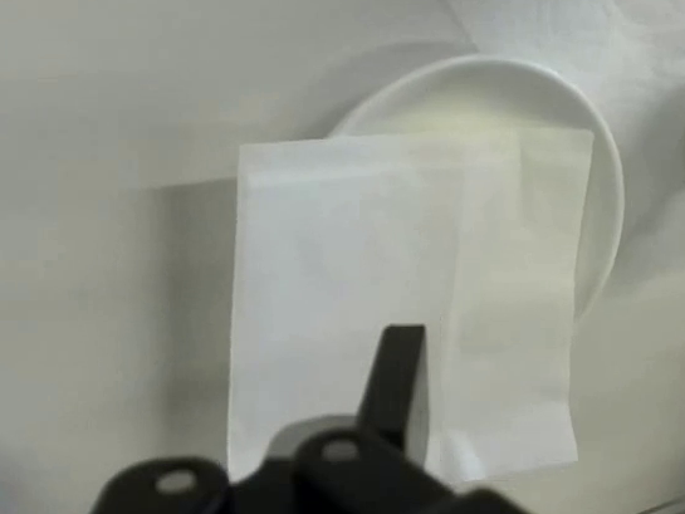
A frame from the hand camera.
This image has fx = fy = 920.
Is the white saucer @ (605, 194) out past 0.23 m from the camera? Answer: Yes
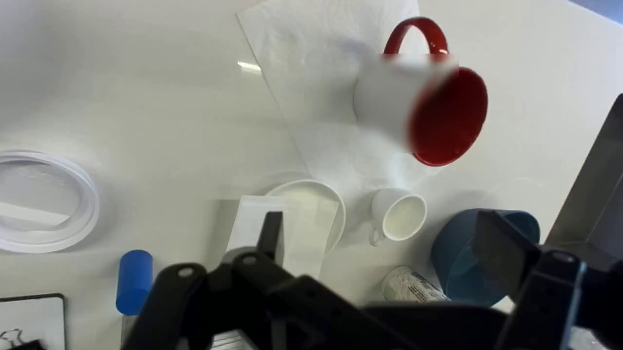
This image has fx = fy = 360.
Is the spot at pixel (183, 161) out past 0.2 m from the camera? Answer: Yes
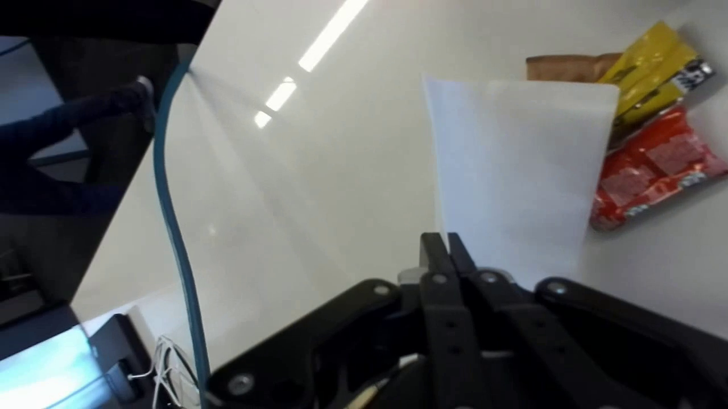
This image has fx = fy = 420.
Is the spot at pixel (328, 146) out past 0.1 m from the camera? Answer: Yes
